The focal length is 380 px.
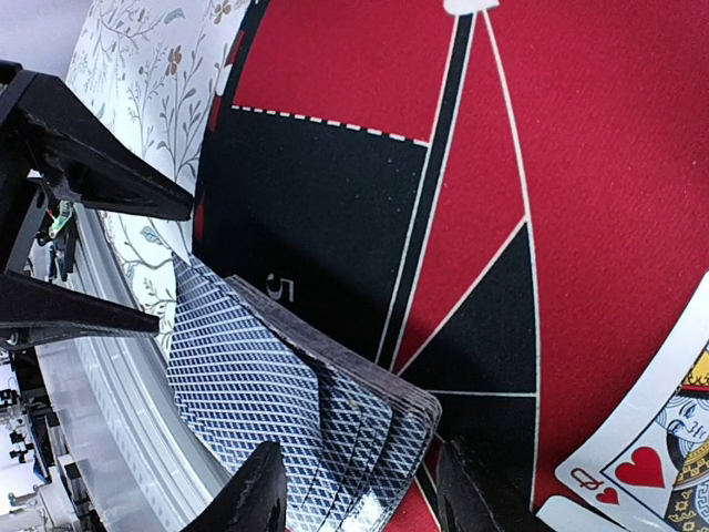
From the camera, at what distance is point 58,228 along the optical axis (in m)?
0.29

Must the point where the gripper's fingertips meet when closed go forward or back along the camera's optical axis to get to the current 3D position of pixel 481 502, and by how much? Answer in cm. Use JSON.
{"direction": "back", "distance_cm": 3.2}

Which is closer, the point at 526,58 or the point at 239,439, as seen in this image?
the point at 526,58

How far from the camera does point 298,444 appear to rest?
0.328 ft

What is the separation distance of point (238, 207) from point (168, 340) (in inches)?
3.77

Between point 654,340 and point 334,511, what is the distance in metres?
0.10

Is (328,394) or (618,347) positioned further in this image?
(328,394)

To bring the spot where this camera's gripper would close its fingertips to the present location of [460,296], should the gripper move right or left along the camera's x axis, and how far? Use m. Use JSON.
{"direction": "right", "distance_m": 0.024}

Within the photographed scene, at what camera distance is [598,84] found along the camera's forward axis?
0.07 m

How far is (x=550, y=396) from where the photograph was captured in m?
0.08

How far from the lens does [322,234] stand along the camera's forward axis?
0.11 meters

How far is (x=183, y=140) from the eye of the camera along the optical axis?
0.16 metres

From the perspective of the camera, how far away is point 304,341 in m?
0.10

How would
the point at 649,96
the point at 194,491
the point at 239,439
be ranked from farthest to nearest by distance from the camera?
the point at 194,491
the point at 239,439
the point at 649,96

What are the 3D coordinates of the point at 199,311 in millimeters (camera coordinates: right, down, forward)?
(-53, 16, 121)

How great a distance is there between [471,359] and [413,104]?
6.8 cm

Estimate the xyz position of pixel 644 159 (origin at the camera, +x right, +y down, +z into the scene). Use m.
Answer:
(0.062, -0.023, 0.063)

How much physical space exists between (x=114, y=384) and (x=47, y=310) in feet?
0.68

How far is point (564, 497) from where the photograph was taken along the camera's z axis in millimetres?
74

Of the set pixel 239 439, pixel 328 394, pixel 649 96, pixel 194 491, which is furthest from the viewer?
pixel 194 491

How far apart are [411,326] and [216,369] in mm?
68

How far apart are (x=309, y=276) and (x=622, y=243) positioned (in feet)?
0.29

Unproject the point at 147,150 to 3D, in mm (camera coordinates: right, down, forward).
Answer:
(-120, -65, 188)

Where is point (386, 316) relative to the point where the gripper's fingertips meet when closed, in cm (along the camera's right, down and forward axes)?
(0.7, -3.8, 1.0)

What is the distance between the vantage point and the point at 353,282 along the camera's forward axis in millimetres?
109

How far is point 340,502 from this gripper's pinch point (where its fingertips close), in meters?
0.02

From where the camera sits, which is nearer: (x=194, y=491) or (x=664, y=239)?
(x=664, y=239)
